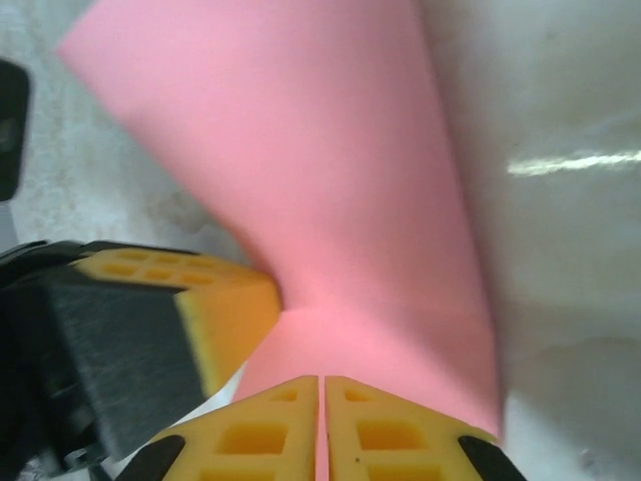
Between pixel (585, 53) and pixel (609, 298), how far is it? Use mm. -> Roughly 46mm.
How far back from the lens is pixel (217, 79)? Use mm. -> Roughly 140mm.
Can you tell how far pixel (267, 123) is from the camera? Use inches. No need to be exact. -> Roughly 5in.
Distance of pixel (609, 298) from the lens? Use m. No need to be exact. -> Roughly 0.07m.
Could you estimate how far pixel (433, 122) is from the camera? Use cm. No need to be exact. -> Roughly 9cm.
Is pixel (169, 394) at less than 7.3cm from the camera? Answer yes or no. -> No.
